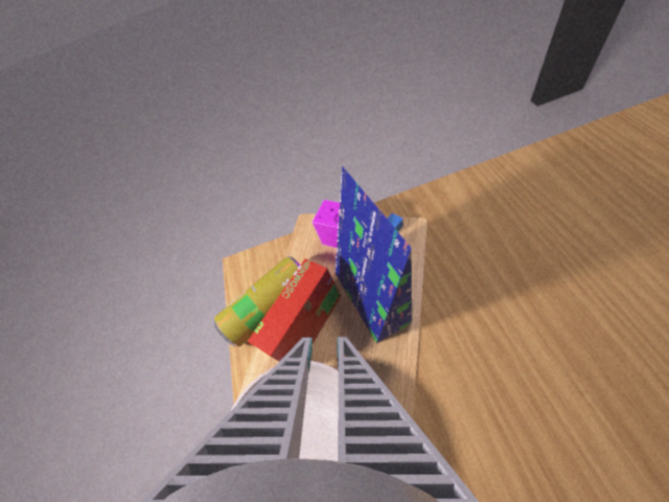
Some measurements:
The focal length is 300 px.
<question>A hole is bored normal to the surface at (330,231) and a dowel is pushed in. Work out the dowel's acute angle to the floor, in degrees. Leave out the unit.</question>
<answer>1</answer>
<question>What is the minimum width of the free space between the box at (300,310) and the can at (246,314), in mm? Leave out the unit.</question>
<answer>6</answer>
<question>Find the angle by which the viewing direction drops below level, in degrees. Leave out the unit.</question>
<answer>56</answer>
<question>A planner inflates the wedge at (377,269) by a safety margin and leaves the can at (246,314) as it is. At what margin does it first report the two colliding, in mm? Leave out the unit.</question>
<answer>36</answer>
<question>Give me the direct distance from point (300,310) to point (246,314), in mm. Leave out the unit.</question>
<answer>92</answer>
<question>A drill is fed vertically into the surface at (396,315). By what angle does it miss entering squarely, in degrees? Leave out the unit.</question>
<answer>90</answer>
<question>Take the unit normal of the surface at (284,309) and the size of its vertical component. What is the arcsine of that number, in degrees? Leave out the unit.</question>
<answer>90</answer>
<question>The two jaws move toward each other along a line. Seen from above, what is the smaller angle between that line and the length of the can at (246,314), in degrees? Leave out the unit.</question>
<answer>41</answer>
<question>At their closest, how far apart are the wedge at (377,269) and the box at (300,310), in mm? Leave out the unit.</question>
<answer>8</answer>
